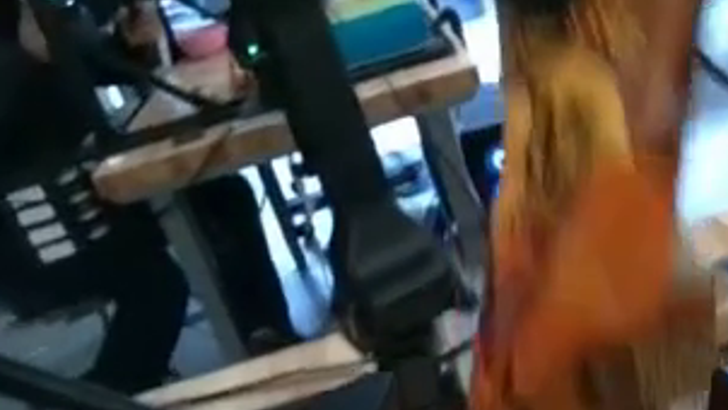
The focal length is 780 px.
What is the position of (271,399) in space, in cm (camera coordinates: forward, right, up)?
(72.3, -8.2, -17.6)

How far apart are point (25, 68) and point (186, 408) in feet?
3.79

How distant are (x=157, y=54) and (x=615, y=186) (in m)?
1.92

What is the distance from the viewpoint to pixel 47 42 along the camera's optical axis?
1.66 m

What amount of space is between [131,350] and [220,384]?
4.088 feet

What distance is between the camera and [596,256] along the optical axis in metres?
0.12

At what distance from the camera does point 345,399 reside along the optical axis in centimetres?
9.5

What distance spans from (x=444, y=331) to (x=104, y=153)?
1298mm

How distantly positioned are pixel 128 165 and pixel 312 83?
1213mm

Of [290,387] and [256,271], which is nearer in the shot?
[290,387]

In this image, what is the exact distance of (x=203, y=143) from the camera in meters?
1.64

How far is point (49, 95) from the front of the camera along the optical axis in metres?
1.74

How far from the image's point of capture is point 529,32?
136 mm

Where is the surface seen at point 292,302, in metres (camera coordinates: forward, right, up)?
(2.139, -0.181, -0.262)

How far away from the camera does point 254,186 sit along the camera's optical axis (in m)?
1.92

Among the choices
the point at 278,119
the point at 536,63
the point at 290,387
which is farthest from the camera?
the point at 278,119

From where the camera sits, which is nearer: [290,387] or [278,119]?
[290,387]

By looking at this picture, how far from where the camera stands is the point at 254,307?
6.155 feet

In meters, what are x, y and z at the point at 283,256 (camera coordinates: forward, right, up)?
(2.097, -0.200, -0.137)

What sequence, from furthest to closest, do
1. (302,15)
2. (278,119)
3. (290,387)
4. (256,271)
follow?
(256,271) → (278,119) → (290,387) → (302,15)

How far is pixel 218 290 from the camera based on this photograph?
172.8 centimetres

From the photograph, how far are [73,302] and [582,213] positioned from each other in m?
1.90

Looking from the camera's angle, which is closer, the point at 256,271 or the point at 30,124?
the point at 30,124
